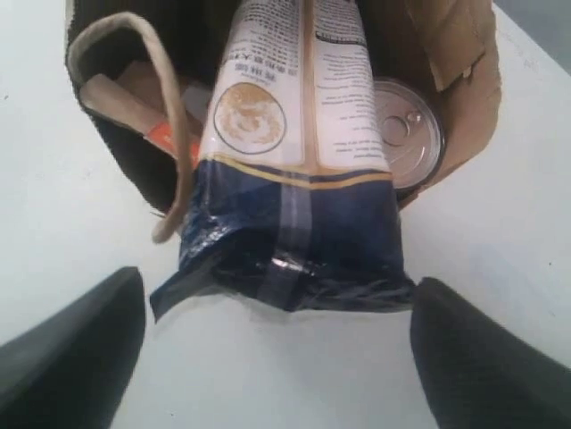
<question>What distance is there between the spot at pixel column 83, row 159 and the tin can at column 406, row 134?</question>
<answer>33.1 centimeters</answer>
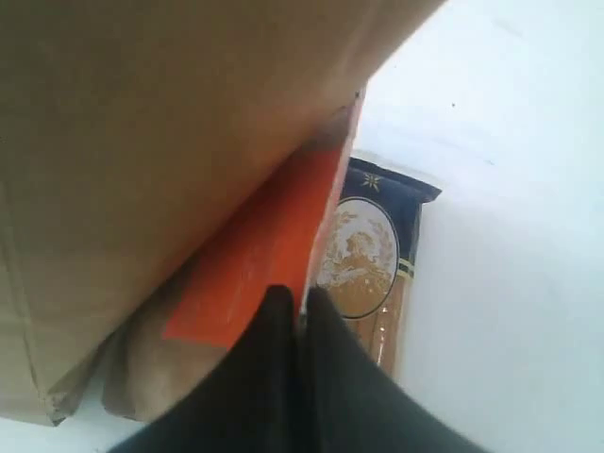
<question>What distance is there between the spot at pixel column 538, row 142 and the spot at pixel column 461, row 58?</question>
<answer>9.0 centimeters</answer>
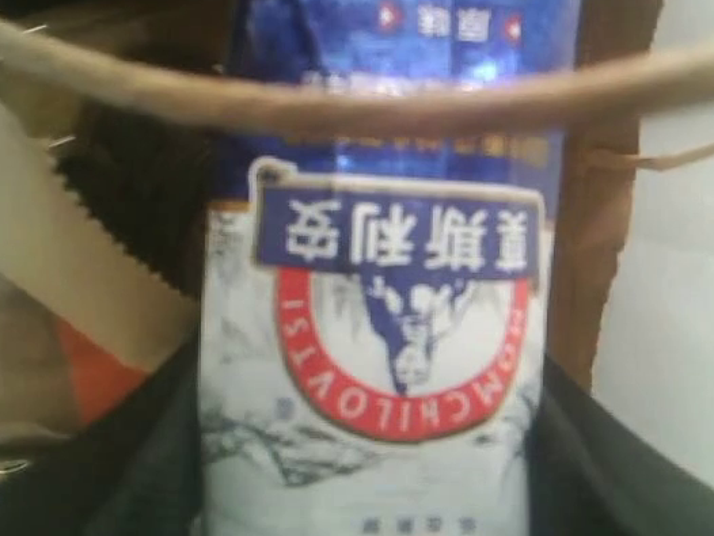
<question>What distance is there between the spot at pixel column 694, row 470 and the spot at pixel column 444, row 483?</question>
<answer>65.1 centimeters</answer>
